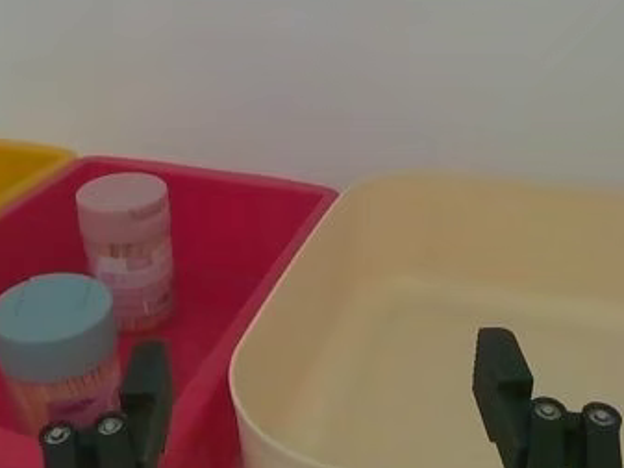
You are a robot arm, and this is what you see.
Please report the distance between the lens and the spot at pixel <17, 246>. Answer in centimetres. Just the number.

41.7

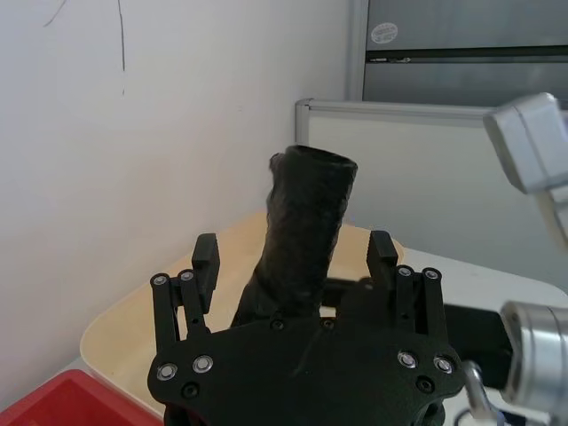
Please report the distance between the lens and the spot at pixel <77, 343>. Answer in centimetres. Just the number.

42.2

